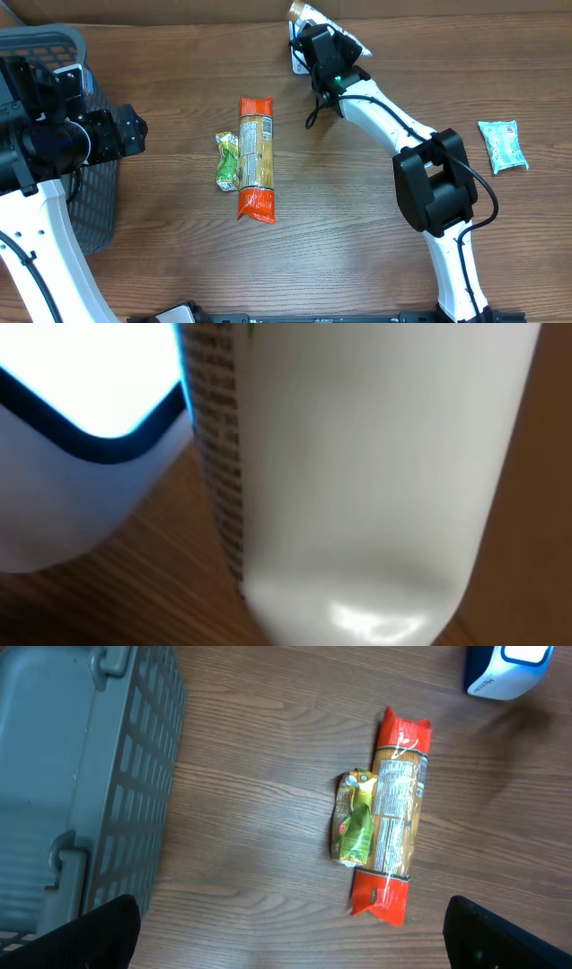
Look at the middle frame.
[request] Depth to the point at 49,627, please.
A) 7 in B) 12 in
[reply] A
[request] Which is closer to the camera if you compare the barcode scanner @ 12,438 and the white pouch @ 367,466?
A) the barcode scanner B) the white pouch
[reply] B
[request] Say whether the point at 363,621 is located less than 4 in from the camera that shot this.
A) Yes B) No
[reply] A
